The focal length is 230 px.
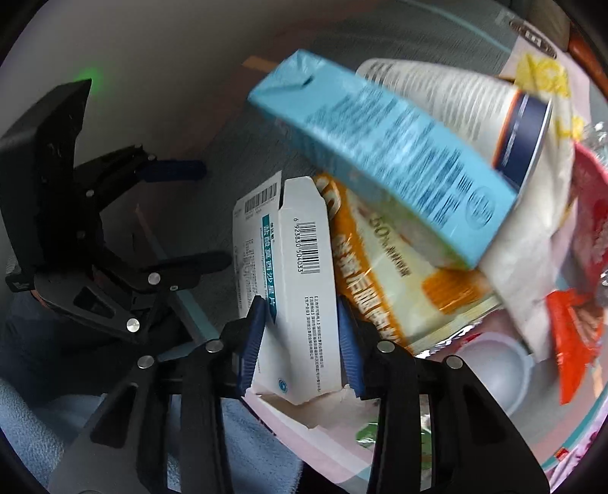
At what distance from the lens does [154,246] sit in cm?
19.5

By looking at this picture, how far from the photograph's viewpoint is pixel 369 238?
0.384 feet

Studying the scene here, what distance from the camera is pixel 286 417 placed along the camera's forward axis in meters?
0.14

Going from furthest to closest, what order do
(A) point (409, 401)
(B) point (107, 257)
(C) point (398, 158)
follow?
(B) point (107, 257), (C) point (398, 158), (A) point (409, 401)

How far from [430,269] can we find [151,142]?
0.30 meters

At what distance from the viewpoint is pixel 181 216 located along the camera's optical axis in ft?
0.61

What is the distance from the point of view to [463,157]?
0.06 m

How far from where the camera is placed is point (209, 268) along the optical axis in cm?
12.8

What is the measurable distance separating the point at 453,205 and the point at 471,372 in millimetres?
59

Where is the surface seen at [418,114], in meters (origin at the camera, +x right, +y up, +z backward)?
(0.045, 0.050, -0.070)

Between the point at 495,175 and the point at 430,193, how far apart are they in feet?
0.10

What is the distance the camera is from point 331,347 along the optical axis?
0.10 metres

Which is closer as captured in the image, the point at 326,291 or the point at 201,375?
the point at 201,375

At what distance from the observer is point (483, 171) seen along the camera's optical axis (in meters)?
0.06

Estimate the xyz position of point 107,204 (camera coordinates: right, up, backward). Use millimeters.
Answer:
(-142, 30, -127)

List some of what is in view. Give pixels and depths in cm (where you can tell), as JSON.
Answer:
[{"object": "small white plastic cup", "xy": [494, 369]}, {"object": "white medicine box", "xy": [304, 274], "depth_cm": 11.0}]

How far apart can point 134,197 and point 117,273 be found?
6.57 inches

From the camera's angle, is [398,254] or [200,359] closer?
[200,359]
